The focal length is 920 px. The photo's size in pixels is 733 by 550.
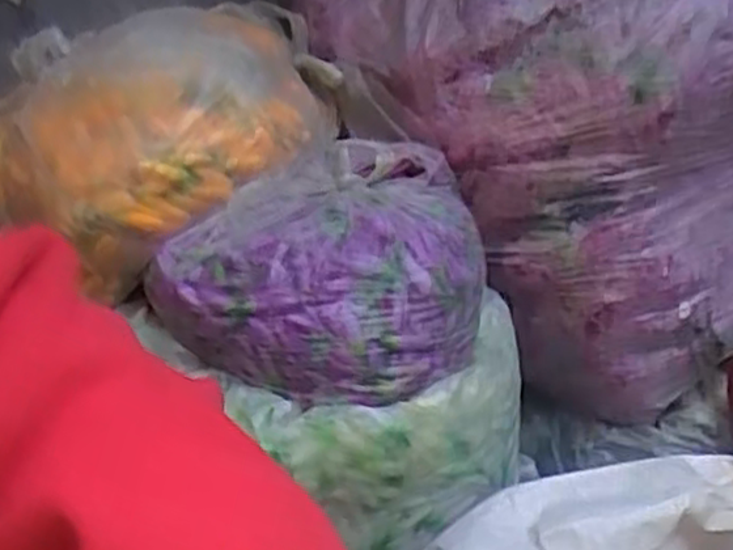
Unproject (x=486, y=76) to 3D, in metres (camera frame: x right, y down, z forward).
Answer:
(0.110, -0.183, 0.853)

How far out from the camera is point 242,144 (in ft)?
2.674

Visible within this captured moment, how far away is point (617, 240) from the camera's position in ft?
2.861

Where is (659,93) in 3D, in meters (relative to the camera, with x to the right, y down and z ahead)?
(0.258, -0.160, 0.822)

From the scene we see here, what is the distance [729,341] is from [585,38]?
342 millimetres

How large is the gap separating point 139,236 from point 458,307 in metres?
0.273

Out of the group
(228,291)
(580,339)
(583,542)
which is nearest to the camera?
(583,542)

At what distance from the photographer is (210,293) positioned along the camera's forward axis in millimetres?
743

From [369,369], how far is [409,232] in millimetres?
122

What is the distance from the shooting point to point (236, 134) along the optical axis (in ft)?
2.666

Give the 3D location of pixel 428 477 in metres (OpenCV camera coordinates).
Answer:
(0.052, 0.168, 0.766)

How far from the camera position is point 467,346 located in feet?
2.561

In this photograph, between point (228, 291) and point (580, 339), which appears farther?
point (580, 339)

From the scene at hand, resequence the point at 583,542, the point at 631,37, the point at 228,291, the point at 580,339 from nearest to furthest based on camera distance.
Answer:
the point at 583,542
the point at 228,291
the point at 631,37
the point at 580,339

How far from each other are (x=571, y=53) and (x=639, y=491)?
1.533 ft

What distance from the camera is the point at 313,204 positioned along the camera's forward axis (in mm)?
791

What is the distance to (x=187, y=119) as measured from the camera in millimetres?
795

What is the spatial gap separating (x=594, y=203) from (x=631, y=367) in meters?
0.175

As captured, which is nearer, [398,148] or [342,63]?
[398,148]

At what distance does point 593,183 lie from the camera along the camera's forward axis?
0.849m

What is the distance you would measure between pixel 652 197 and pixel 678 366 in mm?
177

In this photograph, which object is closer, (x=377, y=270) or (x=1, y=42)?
(x=377, y=270)

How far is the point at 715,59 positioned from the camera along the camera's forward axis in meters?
0.823
